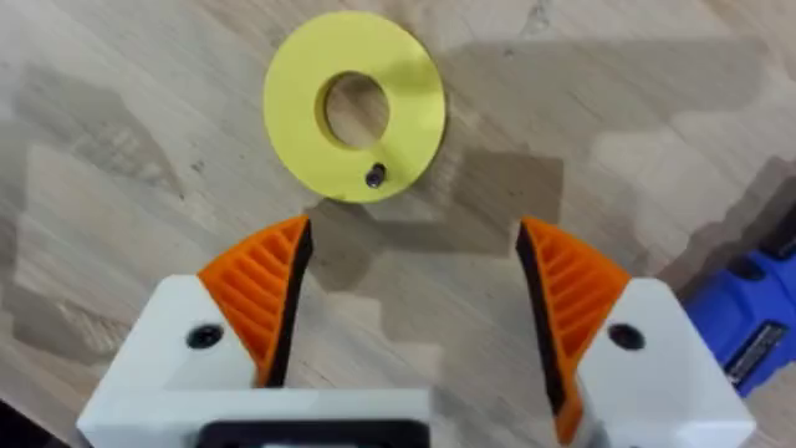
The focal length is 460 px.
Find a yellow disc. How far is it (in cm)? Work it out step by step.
Position in the image: (292, 118)
Edges: (263, 107), (445, 107)
Apparent span = 445 - 263 = 182 px
Real span ≈ 9.1 cm
Distance from the camera = focal length * real span / apparent span = 460 * 9.1 / 182 = 23.0 cm
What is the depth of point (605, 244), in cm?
24.1
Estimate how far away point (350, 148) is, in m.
0.23
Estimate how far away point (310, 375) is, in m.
0.28
